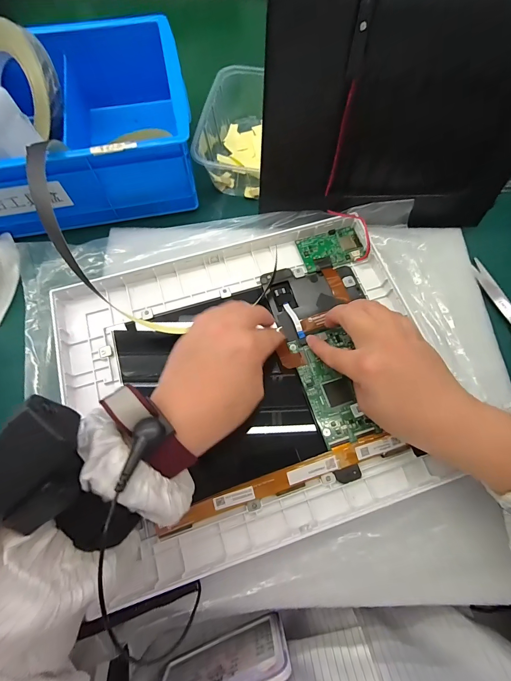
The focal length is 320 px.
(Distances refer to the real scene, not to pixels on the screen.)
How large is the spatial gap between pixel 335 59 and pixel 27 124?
273 mm

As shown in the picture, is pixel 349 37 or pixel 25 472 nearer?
pixel 25 472

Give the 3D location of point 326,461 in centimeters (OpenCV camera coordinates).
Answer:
(5.6, 9.4, 25.0)

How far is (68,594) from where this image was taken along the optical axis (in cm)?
15.2

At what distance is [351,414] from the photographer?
0.261m

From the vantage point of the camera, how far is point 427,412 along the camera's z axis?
0.202 m

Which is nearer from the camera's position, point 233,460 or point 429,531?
point 429,531

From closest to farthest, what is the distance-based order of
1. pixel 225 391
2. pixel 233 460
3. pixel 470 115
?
pixel 225 391
pixel 470 115
pixel 233 460

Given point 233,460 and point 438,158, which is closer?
point 438,158

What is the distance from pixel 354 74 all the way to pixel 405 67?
0.122ft

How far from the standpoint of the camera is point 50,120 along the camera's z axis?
317 millimetres

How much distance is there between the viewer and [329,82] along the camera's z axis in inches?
9.41

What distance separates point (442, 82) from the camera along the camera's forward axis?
0.247 m

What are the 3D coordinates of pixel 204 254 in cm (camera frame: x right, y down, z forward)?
(-5.0, -8.4, 31.7)

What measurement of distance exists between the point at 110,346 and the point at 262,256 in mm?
167

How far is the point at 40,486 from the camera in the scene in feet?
0.499

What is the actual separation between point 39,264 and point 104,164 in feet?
0.385

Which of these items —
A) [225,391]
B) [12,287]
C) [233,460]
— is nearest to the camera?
[225,391]

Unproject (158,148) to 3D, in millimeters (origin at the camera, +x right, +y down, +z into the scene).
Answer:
(-86, -171, 287)

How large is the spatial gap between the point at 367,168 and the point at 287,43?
120 mm

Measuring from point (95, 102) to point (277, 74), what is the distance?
0.981 ft

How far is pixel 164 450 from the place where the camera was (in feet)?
0.606

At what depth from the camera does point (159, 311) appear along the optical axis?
0.985 ft
